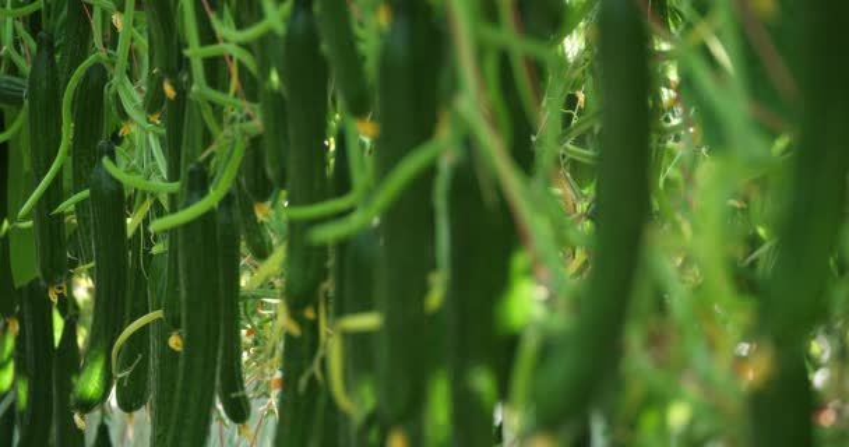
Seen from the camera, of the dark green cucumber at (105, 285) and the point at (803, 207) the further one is the dark green cucumber at (105, 285).
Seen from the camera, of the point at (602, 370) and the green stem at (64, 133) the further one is the green stem at (64, 133).
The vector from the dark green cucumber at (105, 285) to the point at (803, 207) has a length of 1.06m.
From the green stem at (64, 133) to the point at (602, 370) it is 1.08m.
